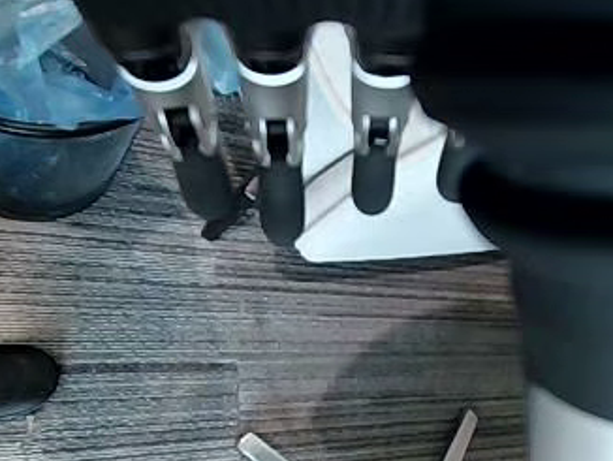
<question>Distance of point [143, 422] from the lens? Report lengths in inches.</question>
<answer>It's 22.6 inches away.</answer>
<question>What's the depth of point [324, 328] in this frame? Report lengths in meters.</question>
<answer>It's about 0.684 meters away.</answer>
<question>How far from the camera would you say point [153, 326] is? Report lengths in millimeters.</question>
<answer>605 millimeters or so.</answer>
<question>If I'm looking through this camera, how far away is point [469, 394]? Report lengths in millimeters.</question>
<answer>It's roughly 747 millimeters from the lens.</answer>
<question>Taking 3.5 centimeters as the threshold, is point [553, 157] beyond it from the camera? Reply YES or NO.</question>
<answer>YES</answer>
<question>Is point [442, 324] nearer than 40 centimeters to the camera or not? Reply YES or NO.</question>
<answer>NO</answer>
